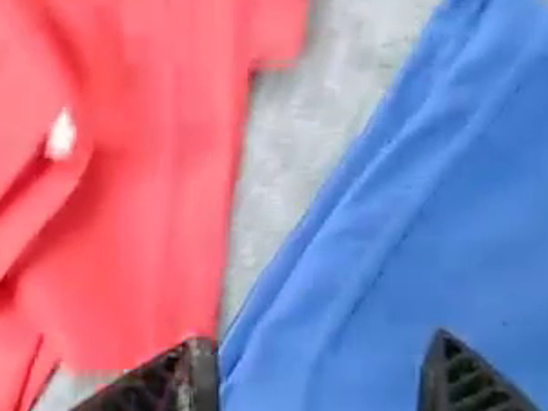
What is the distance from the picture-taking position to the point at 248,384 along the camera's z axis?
19.7cm

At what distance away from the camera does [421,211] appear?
0.197 meters

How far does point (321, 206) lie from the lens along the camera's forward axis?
194 millimetres

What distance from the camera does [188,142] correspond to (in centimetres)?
18.7

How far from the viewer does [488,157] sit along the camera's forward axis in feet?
0.648

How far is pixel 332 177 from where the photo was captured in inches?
7.60

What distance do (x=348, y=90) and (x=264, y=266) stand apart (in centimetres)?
4.5

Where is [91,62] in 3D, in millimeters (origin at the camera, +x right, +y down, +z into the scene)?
(-40, -32, 184)

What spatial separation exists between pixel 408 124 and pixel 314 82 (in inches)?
0.96

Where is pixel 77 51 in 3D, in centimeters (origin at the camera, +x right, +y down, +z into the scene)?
(-4.4, -3.4, 18.4)

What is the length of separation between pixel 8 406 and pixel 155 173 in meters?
0.064

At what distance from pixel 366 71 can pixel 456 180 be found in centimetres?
3.4

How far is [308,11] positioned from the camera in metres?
0.189

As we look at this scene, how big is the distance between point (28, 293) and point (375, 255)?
81 mm

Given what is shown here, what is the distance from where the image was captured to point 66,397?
193 millimetres

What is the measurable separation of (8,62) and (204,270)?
2.50 inches

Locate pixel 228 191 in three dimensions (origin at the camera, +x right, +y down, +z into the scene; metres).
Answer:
(-0.010, -0.003, 0.189)

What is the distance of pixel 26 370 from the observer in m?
0.189
